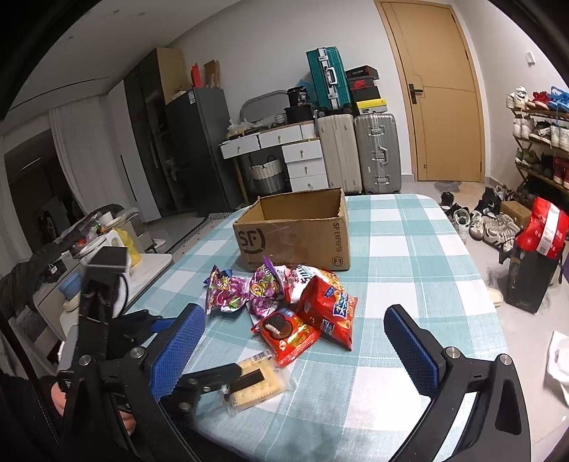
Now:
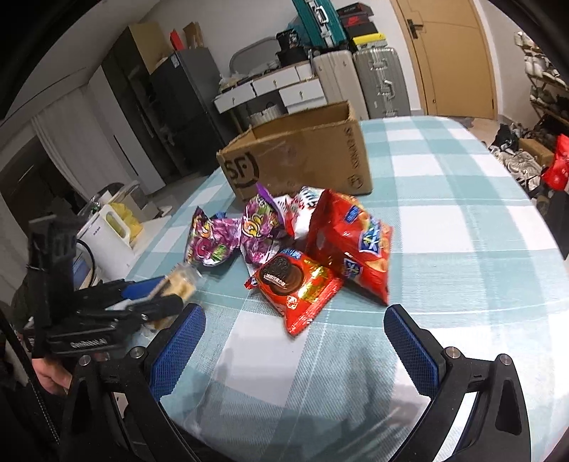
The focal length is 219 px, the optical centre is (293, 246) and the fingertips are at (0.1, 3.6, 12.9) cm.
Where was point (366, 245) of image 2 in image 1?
[338, 311]
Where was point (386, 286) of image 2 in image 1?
[350, 338]
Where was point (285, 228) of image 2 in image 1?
[284, 294]
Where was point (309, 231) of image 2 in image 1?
[300, 300]
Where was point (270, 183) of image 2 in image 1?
[272, 254]
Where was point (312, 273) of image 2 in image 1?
[298, 328]
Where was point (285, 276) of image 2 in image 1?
[280, 327]
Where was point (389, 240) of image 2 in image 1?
[354, 308]
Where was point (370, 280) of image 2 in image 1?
[339, 334]
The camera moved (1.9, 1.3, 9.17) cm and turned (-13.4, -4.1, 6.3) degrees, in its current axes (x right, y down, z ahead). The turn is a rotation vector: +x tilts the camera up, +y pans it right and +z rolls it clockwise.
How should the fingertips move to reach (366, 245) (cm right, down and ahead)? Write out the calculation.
In image 1: (338, 311)
Lens distortion: small
Corrected for the turn = (338, 311) rotated by (13.4, 4.1, -6.3) degrees = (357, 253)
Disparity in x = 357 - 366 = -9 px, too small to triangulate
Estimated depth ~ 16.0 cm
Right of the camera ~ 5.5 cm
Down from the camera ~ -0.1 cm
Offset = (right, down, depth) - fingertips = (5.5, -0.1, 16.0) - (0.1, 3.6, 12.9) = (5.4, -3.7, 3.1) cm
Is that point where the fingertips would close? no
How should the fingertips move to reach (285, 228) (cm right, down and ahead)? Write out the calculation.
In image 1: (284, 294)
Lens distortion: small
Corrected for the turn = (284, 294) rotated by (13.4, 4.1, -6.3) degrees = (302, 242)
Disparity in x = 302 - 285 = 17 px
Pixels from centre = 302 - 293 = 9 px
Depth = (focal length * move right - pixels from centre * move ahead) / disparity = (219 * 1.9 - 9 * 9.17) / 17 = (416.1 - 82.53) / 17 = 333.57 / 17 = 19.6 cm
Right of the camera = (x - centre x) * depth / focal length = (285 - 293) * 19.6 / 219 = -0.7 cm
Down from the camera = (y - centre y) * depth / focal length = (228 - 246) * 19.6 / 219 = -1.6 cm
Offset = (right, down, depth) - fingertips = (-0.7, -1.6, 19.6) - (0.1, 3.6, 12.9) = (-0.8, -5.2, 6.7) cm
Is that point where the fingertips would close? no
